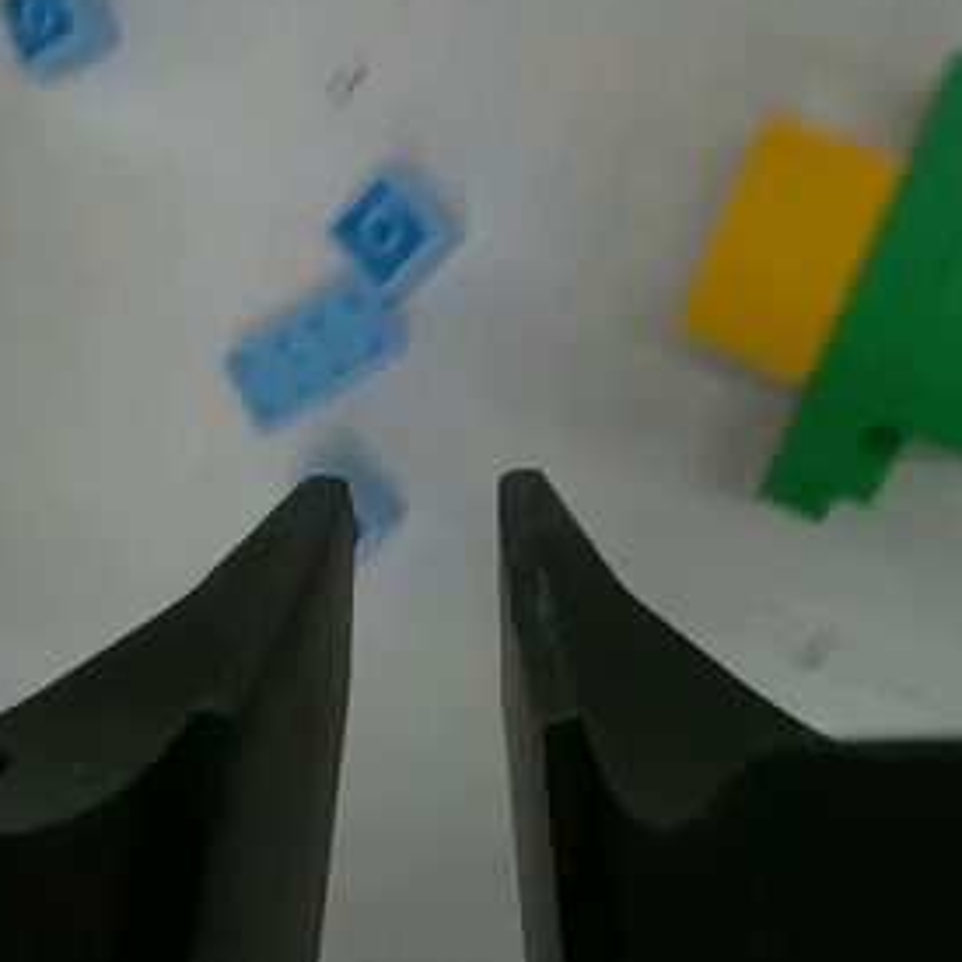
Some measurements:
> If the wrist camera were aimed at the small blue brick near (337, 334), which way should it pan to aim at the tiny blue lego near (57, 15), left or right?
Left.
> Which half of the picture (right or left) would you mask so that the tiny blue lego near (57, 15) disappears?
Left.
